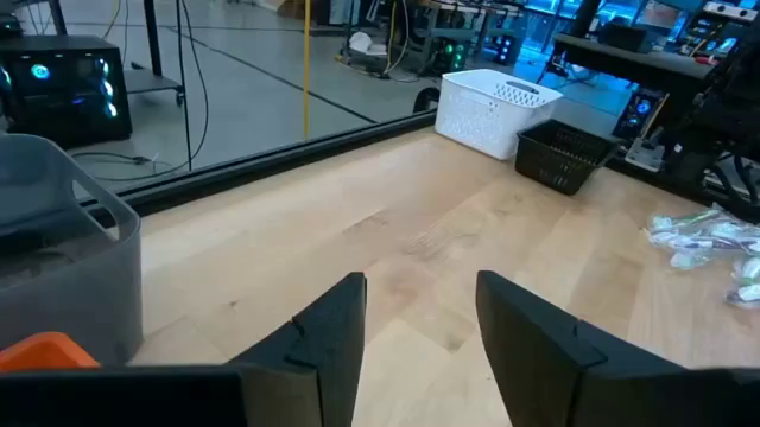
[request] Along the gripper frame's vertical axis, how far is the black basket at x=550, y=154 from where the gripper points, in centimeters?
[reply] 3.7 centimeters down.
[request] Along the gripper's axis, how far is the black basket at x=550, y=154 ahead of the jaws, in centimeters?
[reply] 39.3 centimeters.
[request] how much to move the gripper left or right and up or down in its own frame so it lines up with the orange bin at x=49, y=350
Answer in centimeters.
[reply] 13.9 centimeters to the left and 4.3 centimeters down.
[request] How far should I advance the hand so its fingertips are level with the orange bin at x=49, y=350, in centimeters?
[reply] 2.4 centimeters.
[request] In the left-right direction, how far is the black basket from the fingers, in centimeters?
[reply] 20.3 centimeters to the right.
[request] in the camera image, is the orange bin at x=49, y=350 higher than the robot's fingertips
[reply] No.
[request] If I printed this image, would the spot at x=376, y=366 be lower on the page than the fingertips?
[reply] Yes.
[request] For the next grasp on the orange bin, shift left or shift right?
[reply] Left.
